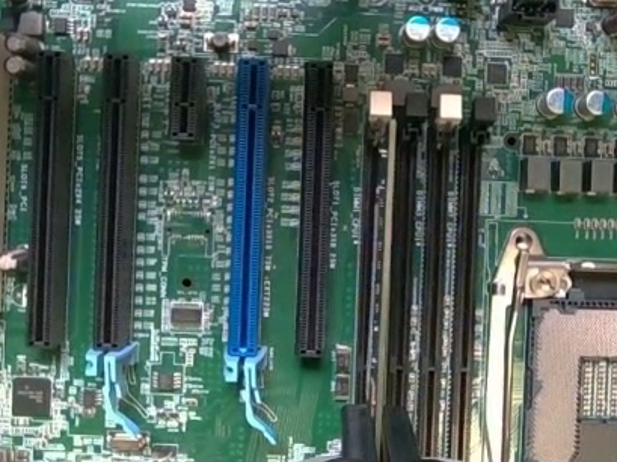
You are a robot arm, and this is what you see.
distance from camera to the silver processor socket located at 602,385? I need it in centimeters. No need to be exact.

19

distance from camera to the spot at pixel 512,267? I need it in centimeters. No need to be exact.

19

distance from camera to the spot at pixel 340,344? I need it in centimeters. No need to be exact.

19

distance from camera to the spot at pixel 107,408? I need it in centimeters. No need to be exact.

18

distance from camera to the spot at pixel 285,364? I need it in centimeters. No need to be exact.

19

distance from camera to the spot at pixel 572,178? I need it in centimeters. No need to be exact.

18

